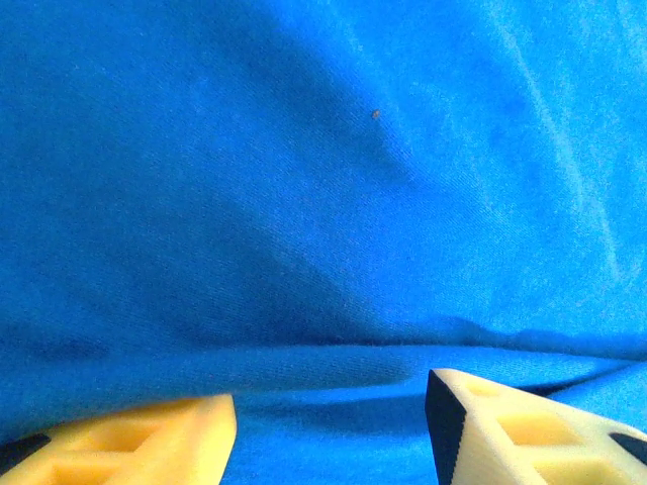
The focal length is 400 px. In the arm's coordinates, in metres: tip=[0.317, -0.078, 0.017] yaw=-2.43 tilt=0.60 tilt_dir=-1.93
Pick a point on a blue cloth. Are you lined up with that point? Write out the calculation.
Blue cloth: pixel (290, 206)
Going straight down, the gripper lands at: (323, 390)
Gap right in the image ≈ -0.005 m
Gap up in the image ≈ 0.044 m
Image right, in the arm's axes = (cos(yaw), sin(yaw)) = (cos(-2.43), sin(-2.43)) = (-0.757, -0.653)
Image up, in the arm's axes = (-sin(yaw), cos(yaw)) = (0.653, -0.757)
Move = gap right · image right + gap up · image up = -0.005 · (-0.757, -0.653) + 0.044 · (0.653, -0.757) = (0.033, -0.030) m
Target = tip + move = (0.317, -0.078) + (0.033, -0.030) = (0.350, -0.108) m
Length of the move = √(0.033² + (-0.030)²) = 0.045 m
Lined up (within 0.02 m)? 0.045 ≥ 0.02, so no
